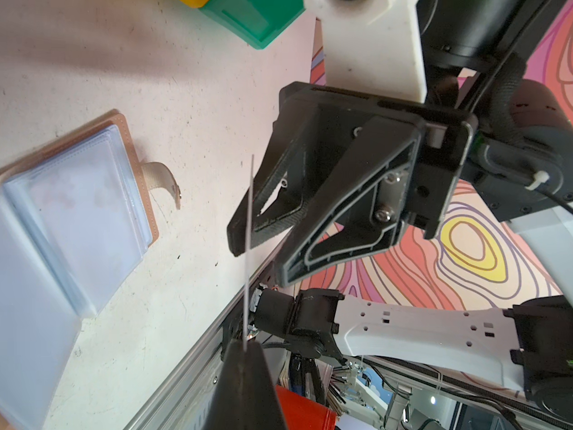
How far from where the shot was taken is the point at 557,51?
0.58 metres

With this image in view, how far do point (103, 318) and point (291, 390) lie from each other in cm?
78.3

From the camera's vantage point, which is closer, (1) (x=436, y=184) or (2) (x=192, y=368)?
(1) (x=436, y=184)

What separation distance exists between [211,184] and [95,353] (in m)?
0.18

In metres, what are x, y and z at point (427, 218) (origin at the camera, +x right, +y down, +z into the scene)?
(0.079, 0.001, 0.190)

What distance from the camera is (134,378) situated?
25.7 cm

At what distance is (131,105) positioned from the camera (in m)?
0.19

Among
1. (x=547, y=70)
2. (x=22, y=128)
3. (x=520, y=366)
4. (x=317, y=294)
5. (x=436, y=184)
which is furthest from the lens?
(x=547, y=70)

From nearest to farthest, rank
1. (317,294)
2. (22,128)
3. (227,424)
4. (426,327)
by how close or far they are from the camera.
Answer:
(227,424)
(22,128)
(426,327)
(317,294)

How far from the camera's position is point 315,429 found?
72.7 cm

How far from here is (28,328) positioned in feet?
0.49

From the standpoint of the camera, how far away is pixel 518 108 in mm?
229

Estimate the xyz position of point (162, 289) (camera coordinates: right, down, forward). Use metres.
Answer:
(-0.115, 0.064, 0.271)

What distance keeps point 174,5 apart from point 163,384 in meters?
0.33

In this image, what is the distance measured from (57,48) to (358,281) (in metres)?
0.74

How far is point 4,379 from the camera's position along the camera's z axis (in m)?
0.14

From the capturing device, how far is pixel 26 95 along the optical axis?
5.03 inches

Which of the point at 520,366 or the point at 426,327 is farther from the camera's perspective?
the point at 426,327

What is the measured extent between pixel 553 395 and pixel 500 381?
4.1 centimetres

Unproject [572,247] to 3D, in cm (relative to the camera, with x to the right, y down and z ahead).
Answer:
(21.3, 2.1, 27.0)

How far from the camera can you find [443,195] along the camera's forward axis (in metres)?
0.18

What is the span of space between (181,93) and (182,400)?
12.23 inches

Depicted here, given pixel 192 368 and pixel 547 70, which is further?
pixel 547 70
